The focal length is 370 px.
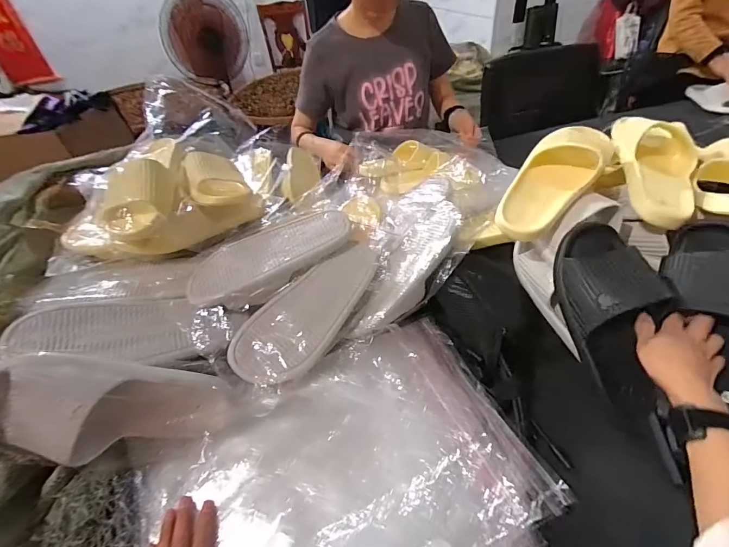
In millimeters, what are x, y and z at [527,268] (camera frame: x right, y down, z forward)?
(267, -8, 601)

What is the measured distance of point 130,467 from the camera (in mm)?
453

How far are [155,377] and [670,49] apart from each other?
1.843 meters

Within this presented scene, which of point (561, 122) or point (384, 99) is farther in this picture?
point (561, 122)

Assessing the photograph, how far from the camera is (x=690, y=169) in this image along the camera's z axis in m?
0.552

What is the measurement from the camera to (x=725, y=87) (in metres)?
1.195

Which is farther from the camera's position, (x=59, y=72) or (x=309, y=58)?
(x=59, y=72)

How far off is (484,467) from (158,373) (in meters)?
0.412

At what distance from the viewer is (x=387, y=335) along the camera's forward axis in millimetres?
549

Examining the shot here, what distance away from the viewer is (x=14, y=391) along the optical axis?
1.289ft

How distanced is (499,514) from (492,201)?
0.437 meters

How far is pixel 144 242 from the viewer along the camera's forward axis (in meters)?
0.595

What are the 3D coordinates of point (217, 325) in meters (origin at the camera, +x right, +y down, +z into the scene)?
(-0.200, 0.071, 0.498)

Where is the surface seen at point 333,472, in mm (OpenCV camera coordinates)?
(-36, 236, 435)

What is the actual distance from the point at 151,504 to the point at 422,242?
50.5cm

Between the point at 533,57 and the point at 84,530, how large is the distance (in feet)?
5.672

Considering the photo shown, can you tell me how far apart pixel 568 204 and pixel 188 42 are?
231.0 cm

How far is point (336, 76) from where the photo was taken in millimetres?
1050

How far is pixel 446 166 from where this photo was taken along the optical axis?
69.1cm

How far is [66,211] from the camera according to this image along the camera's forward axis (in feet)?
2.507

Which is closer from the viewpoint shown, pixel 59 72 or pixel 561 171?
pixel 561 171

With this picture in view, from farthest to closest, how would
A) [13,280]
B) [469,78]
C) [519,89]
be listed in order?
1. [469,78]
2. [519,89]
3. [13,280]

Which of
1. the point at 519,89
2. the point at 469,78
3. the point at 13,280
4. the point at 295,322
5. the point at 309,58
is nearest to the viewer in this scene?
the point at 295,322
